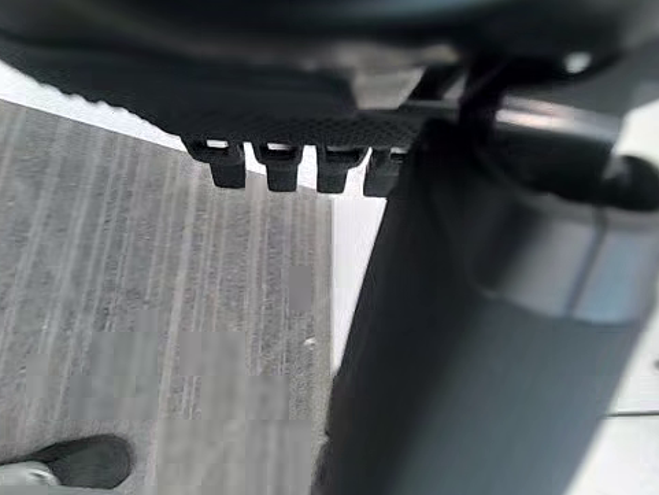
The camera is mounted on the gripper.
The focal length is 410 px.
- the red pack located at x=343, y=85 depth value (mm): Not in view.
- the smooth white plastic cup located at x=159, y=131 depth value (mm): No smooth white plastic cup in this image.
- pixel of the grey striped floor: x=58, y=306
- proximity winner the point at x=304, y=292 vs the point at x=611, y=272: point at x=611, y=272
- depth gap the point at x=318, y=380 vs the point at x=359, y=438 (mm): 630
